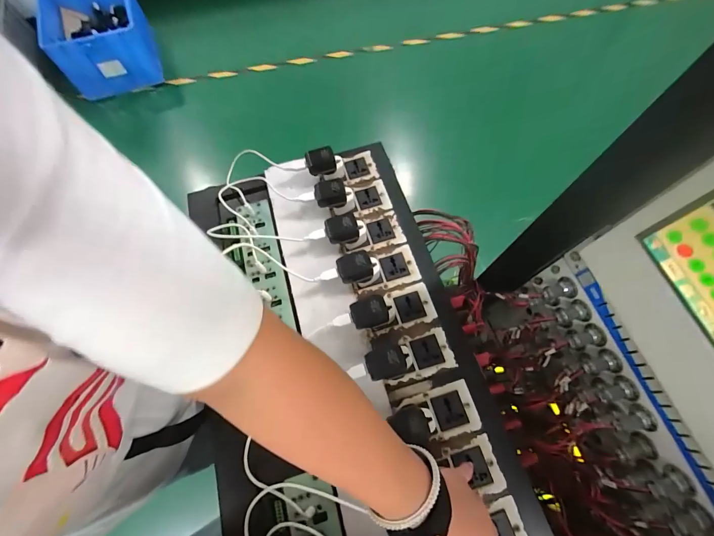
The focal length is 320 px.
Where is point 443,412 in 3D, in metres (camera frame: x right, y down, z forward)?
(0.116, 0.193, 0.432)

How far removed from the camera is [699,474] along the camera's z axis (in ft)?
1.084

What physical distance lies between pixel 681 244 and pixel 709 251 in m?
0.017

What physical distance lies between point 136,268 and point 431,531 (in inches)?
11.35

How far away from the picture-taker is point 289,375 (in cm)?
22.0

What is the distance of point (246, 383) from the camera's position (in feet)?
0.697

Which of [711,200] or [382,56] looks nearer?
[711,200]

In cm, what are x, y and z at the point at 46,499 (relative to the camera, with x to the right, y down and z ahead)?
(-19.5, 14.6, 20.3)

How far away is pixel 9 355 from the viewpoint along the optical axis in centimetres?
14.4

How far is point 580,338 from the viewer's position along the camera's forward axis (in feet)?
1.375

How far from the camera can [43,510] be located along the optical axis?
0.666 feet

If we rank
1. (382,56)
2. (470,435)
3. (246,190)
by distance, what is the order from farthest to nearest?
(382,56) > (246,190) > (470,435)

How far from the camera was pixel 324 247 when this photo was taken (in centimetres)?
53.0

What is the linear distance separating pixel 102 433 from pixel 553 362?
22.31 inches

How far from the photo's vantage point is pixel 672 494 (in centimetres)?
36.6

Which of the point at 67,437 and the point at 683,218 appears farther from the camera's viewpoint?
the point at 683,218

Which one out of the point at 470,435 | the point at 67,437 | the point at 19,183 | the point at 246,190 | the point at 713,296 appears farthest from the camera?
the point at 246,190

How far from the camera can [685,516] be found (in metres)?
0.346

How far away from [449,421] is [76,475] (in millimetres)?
380

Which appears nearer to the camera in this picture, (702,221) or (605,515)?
(702,221)

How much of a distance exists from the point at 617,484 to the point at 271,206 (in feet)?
2.013

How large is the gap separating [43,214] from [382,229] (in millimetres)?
459

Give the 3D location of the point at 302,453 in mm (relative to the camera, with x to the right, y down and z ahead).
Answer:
(-39, 134, 234)
